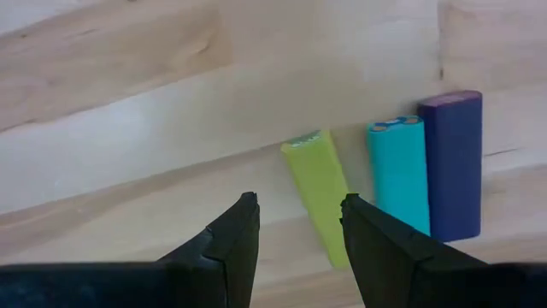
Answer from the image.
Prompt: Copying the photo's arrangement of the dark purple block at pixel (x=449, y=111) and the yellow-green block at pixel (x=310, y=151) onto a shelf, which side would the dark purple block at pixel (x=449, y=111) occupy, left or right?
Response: right

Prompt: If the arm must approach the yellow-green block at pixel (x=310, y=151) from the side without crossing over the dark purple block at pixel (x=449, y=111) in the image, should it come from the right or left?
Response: left

